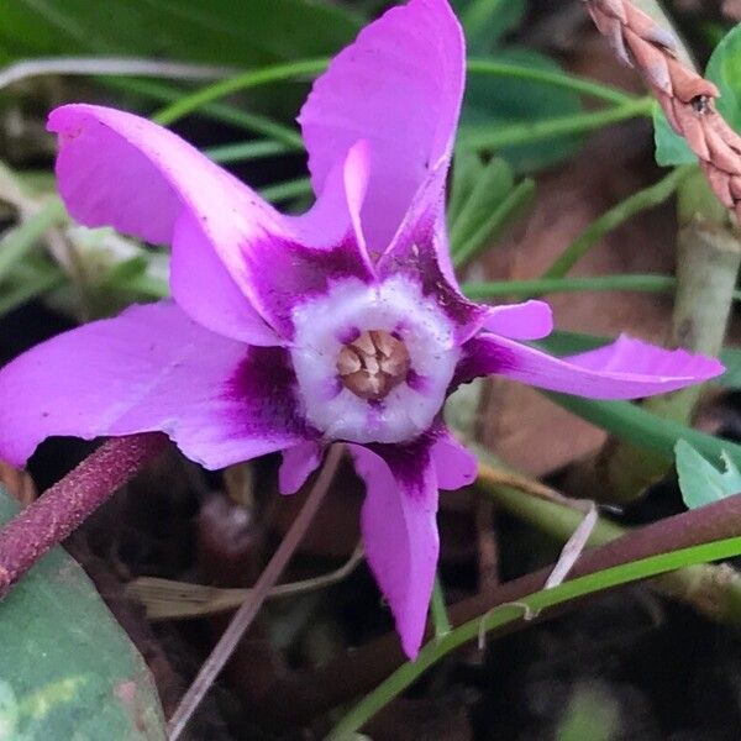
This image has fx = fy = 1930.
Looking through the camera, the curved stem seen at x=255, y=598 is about 9.3 centimeters away.
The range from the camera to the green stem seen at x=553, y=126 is 11.5 centimeters.
